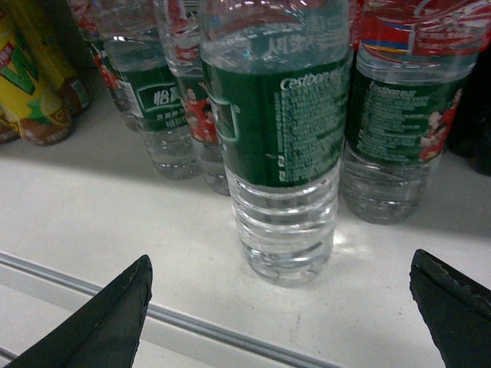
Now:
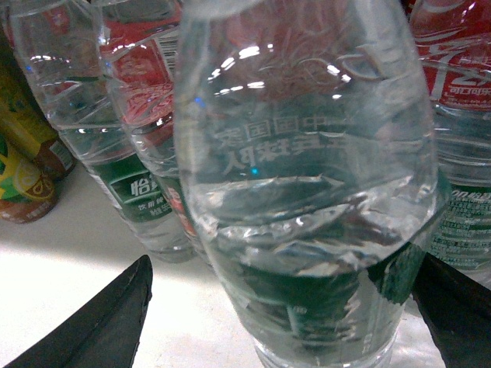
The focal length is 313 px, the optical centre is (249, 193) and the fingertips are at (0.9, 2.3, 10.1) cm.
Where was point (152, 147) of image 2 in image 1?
[182, 51]
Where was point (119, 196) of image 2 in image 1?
[142, 104]
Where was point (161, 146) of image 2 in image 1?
[191, 52]
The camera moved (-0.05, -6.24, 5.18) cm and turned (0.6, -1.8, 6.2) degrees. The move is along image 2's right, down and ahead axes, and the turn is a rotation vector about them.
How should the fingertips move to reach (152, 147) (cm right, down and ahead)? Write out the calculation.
In image 1: (182, 51)
Lens distortion: small
Without the rotation = (182, 51) rotated by (-0.6, 1.8, -6.2) degrees = (178, 63)
Shift in y = 63 - 147 = -84 px
Pixels from centre = 63 - 193 = -130 px
Depth = (focal length * move down - pixels from centre * move ahead) / shift = (313 * (-6.24) - (-130) * 5.18) / (-84) = (-1953.12 - (-673.4)) / (-84) = -1279.72 / (-84) = 15.2 cm
Right of the camera = (x - centre x) * depth / focal length = (152 - 249) * 15.2 / 313 = -4.7 cm
Down from the camera = (y - centre y) * depth / focal length = (147 - 193) * 15.2 / 313 = -2.2 cm
From the fingertips = (right, down, depth) - fingertips = (-4.7, -2.2, 15.2) - (0.9, 2.3, 10.1) = (-5.6, -4.5, 5.1) cm
Between the fingers? no
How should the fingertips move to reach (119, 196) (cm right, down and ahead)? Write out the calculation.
In image 1: (142, 104)
Lens distortion: small
Without the rotation = (142, 104) rotated by (-0.6, 1.8, -6.2) degrees = (144, 120)
Shift in y = 120 - 196 = -76 px
Pixels from centre = 120 - 193 = -73 px
Depth = (focal length * move down - pixels from centre * move ahead) / shift = (313 * (-6.24) - (-73) * 5.18) / (-76) = (-1953.12 - (-378.14)) / (-76) = -1574.98 / (-76) = 20.7 cm
Right of the camera = (x - centre x) * depth / focal length = (119 - 249) * 20.7 / 313 = -8.6 cm
Down from the camera = (y - centre y) * depth / focal length = (196 - 193) * 20.7 / 313 = 0.2 cm
From the fingertips = (right, down, depth) - fingertips = (-8.6, 0.2, 20.7) - (0.9, 2.3, 10.1) = (-9.5, -2.1, 10.6) cm
Between the fingers? no
